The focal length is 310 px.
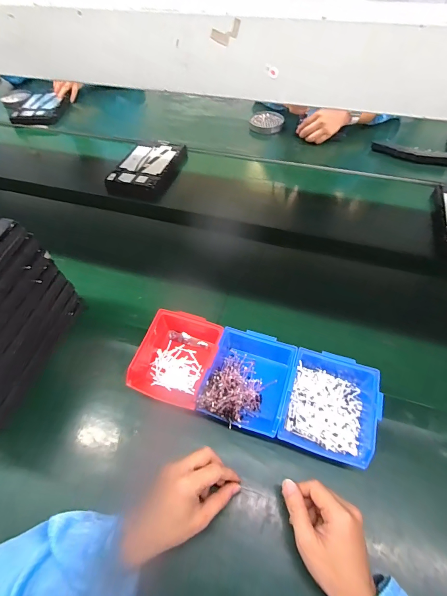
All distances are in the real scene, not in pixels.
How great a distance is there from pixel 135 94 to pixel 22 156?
0.582m

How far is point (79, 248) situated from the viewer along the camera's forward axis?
4.551ft

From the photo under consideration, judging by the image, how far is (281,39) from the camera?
21.6cm

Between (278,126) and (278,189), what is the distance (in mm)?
218

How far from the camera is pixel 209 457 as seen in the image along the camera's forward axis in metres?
0.411

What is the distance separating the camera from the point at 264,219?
1.236 m

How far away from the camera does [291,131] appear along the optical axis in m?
0.997

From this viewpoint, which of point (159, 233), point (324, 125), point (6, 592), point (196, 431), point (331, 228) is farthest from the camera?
point (159, 233)

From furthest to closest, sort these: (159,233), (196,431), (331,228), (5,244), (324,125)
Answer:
(159,233) → (331,228) → (324,125) → (196,431) → (5,244)

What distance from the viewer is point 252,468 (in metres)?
0.459

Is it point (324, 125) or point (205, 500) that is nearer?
point (205, 500)

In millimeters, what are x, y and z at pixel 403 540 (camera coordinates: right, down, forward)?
(226, 305, 394)

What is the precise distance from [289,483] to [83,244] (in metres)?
1.285

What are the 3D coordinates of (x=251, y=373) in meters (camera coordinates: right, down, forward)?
(0.046, 0.125, 0.518)

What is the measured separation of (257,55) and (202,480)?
44.2cm

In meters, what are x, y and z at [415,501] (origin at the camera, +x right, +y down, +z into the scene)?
(0.254, 0.269, 0.415)

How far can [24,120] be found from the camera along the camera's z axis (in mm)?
1061

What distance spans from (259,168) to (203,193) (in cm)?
23.7

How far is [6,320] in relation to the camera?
44.4 cm

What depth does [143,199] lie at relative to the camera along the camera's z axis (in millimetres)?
848

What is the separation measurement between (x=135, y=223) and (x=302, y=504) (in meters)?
1.313

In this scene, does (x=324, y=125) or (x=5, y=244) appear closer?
(x=5, y=244)

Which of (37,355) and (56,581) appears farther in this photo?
(37,355)
